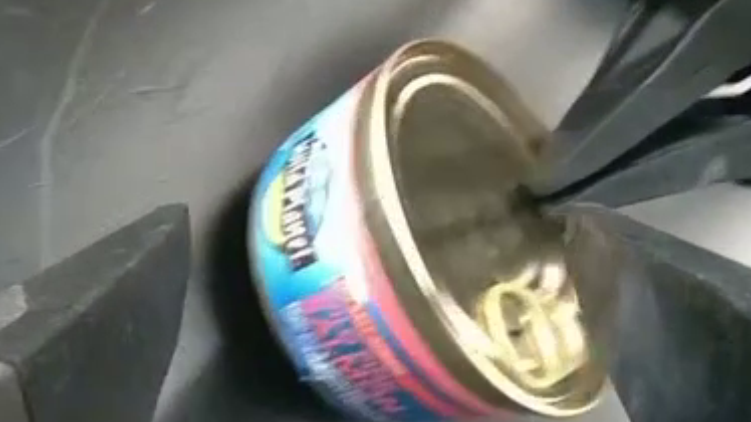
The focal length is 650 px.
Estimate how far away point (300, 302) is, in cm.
14.0
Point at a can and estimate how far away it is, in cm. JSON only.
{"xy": [408, 268], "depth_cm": 12.3}
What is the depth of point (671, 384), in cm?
8.0
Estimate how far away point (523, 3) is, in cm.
27.3
